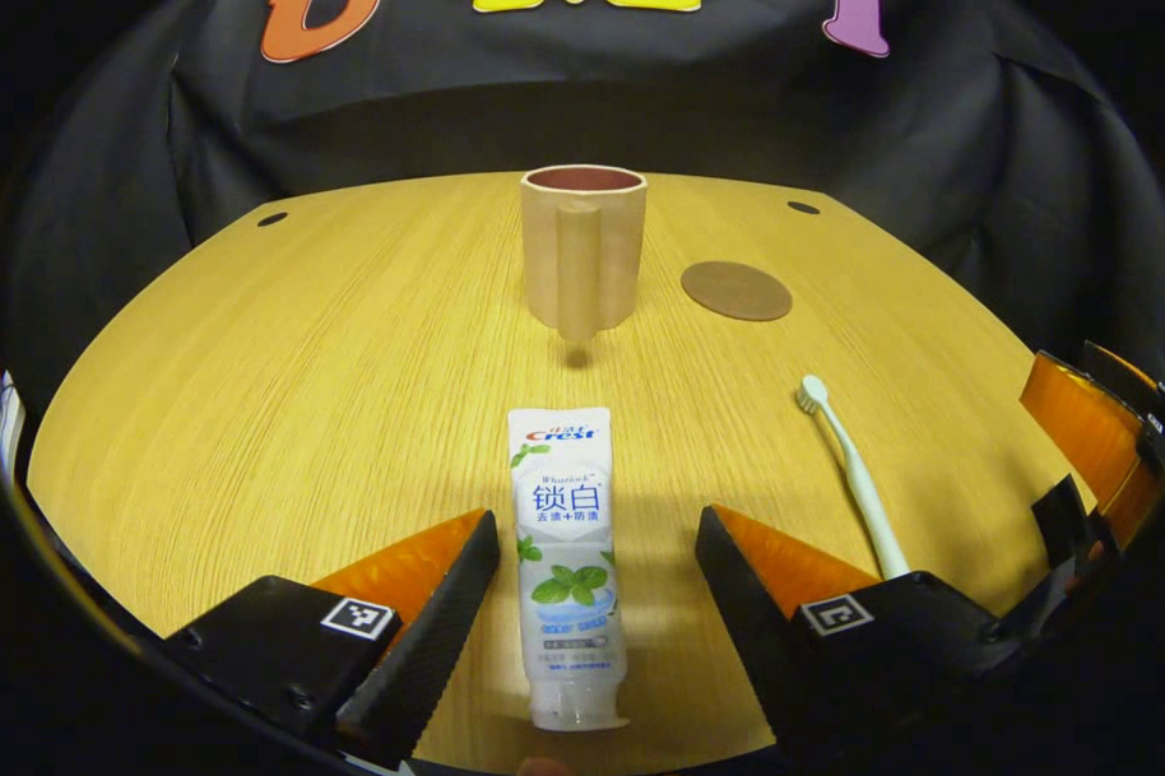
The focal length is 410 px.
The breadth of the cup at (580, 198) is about 69 mm.
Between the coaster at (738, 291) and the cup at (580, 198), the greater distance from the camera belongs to the coaster.
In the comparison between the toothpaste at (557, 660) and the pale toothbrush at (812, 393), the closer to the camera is the toothpaste.
